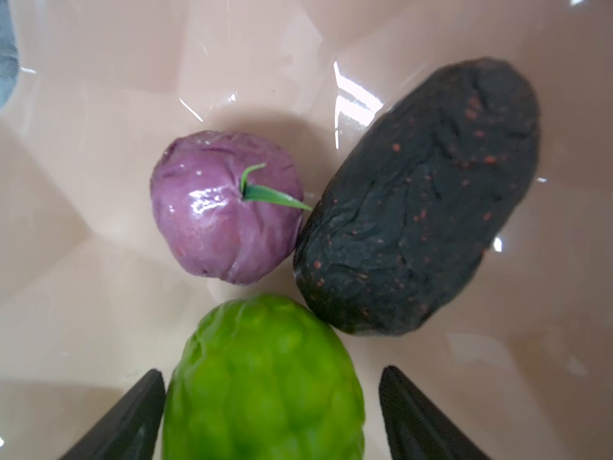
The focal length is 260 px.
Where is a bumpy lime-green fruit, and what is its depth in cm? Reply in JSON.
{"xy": [265, 408], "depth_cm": 6.7}
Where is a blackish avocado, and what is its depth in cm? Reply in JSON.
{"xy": [425, 191], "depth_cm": 7.3}
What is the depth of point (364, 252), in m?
0.079
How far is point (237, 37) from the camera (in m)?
0.100
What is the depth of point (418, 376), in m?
0.117
